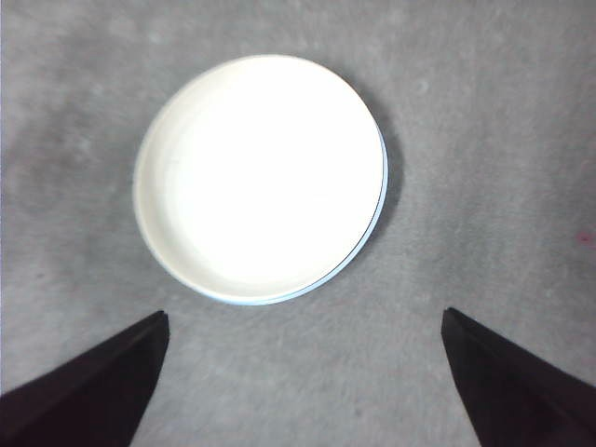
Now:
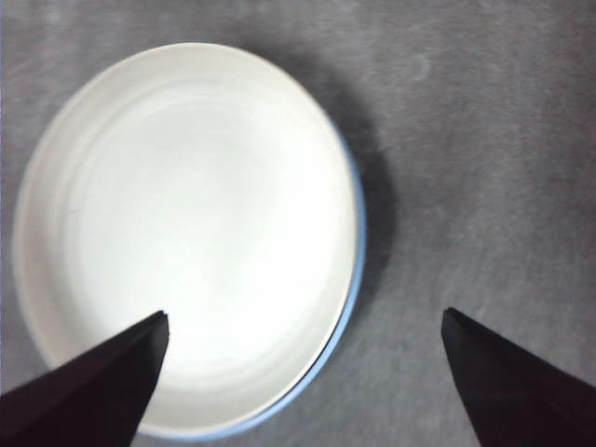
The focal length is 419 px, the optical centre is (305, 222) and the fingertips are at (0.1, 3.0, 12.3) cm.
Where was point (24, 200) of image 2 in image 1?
[143, 157]
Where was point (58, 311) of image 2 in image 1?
[161, 228]
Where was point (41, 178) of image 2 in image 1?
[154, 142]
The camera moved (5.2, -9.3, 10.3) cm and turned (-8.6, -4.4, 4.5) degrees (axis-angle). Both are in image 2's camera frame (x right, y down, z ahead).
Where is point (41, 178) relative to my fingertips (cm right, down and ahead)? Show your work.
Same point in image 1: (154, 142)
Lens distortion: small
Without the rotation = (154, 142) rotated by (8.6, 4.4, -4.5) degrees = (176, 89)
Shift in x = 176 - 41 = 135 px
Pixels from centre = 176 - 305 = -129 px
Depth = (focal length * move right - pixels from centre * move ahead) / shift = (419 * 5.2 - (-129) * 10.3) / 135 = (2178.8 - (-1328.7)) / 135 = 3507.5 / 135 = 26.0 cm
Right of the camera = (x - centre x) * depth / focal length = (41 - 305) * 26.0 / 419 = -16.4 cm
Down from the camera = (y - centre y) * depth / focal length = (178 - 222) * 26.0 / 419 = -2.7 cm
From the fingertips = (right, down, depth) - fingertips = (-16.4, -2.7, 26.0) - (0.1, 3.0, 12.3) = (-16.5, -5.7, 13.7) cm
Between the fingers? no
